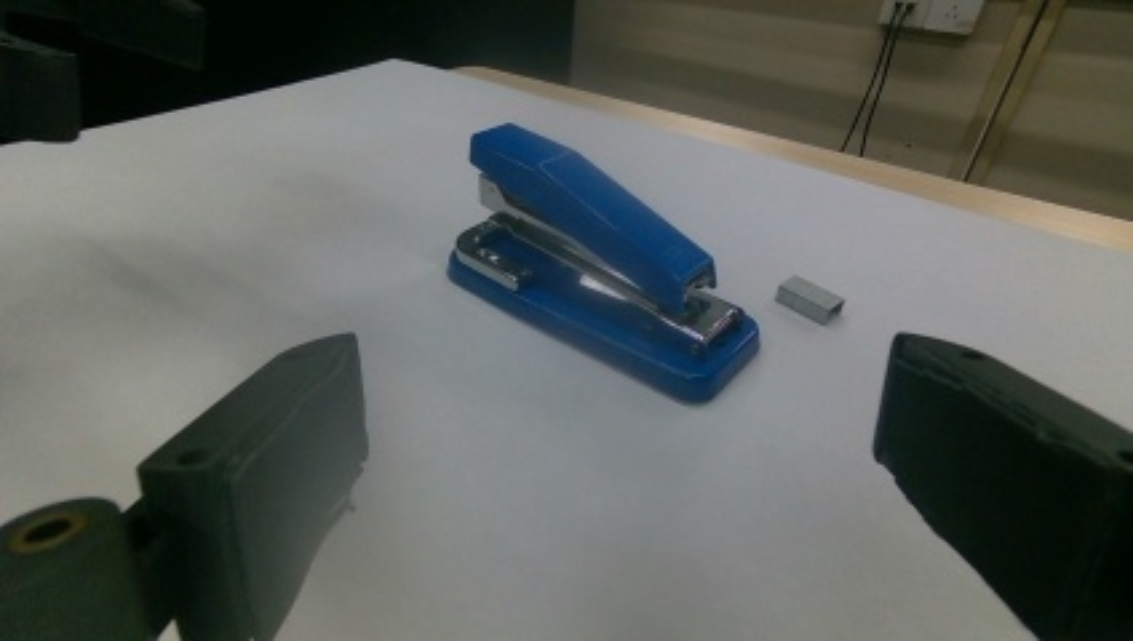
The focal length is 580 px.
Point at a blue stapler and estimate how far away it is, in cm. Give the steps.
Position in the image: (575, 260)
Edges: (482, 200), (756, 344)
Apparent size = √((756 − 482)² + (344 − 200)²) = 310 px
Physical size ≈ 12.9 cm
Distance = focal length × physical size ÷ apparent size = 580 × 12.9 ÷ 310 = 24.1 cm
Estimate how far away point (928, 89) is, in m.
1.22
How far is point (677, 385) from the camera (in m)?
0.20
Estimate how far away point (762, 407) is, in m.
0.20
